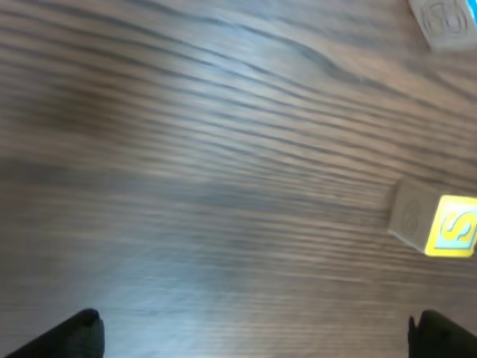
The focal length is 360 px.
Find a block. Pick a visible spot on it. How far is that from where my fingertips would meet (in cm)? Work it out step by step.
Where the fingertips would meet: at (251, 329), depth ~ 9.5 cm
Block: at (437, 221), depth ~ 16.3 cm
Forward = object depth - fingertip depth = 16.3 - 9.5 = 6.8 cm
Right of the fingertips ~ 8.4 cm
Down from the fingertips ~ -2.5 cm
Distance = sqrt(forward**2 + right**2 + down**2) = sqrt(6.8**2 + 8.4**2 + (-2.5)**2) = 11.1 cm
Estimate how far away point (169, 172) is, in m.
0.157
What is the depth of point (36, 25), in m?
0.129
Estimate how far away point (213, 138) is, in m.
0.158
